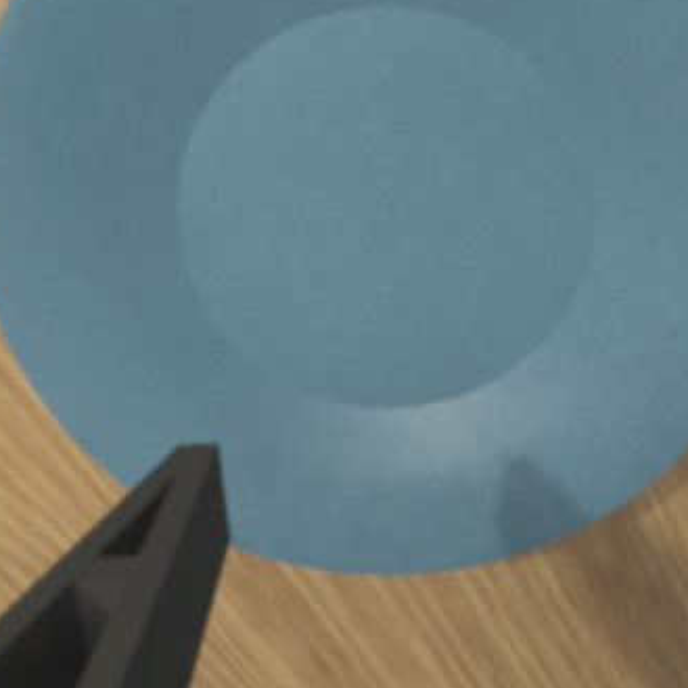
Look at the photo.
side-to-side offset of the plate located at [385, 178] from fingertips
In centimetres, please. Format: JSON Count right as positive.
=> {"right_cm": -1.4}
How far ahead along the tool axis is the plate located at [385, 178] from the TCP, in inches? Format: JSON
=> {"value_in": 3.1}
